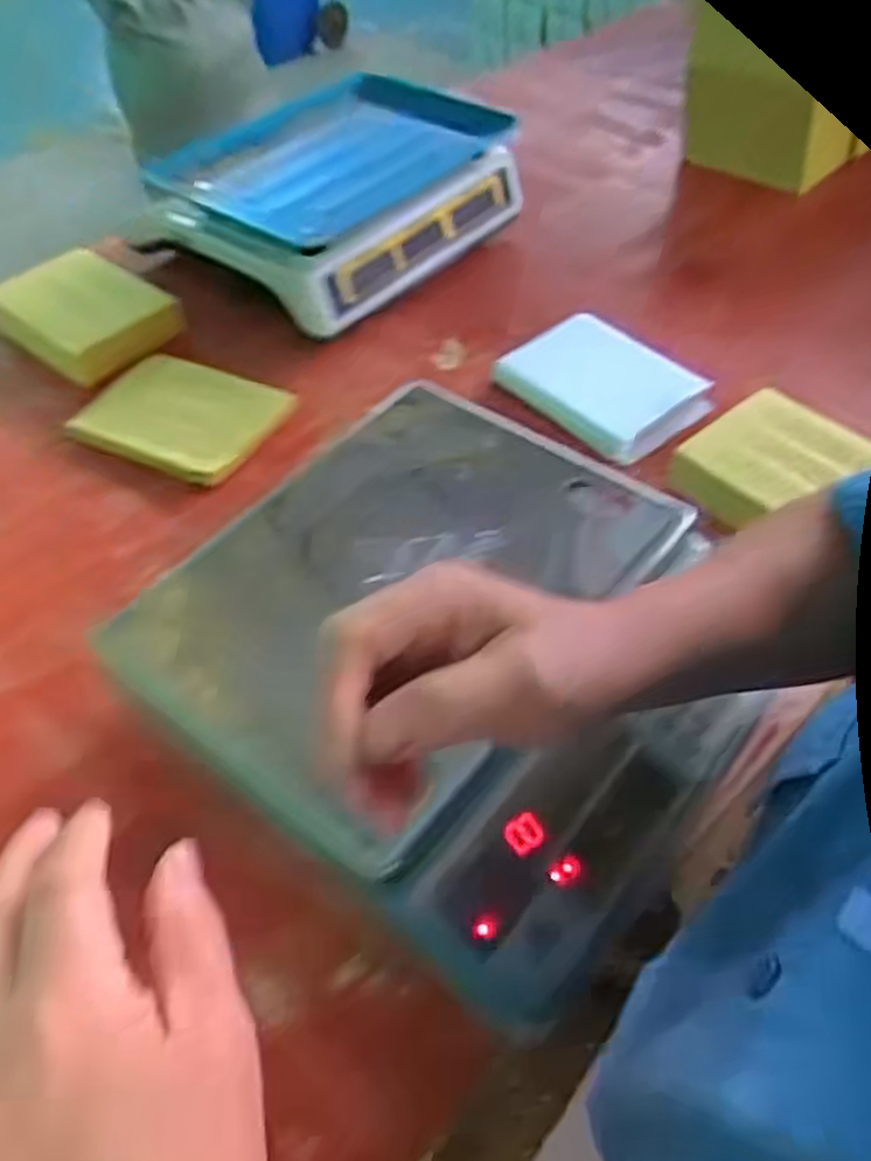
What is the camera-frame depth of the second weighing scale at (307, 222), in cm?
95.0
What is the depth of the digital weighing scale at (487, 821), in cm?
53.5
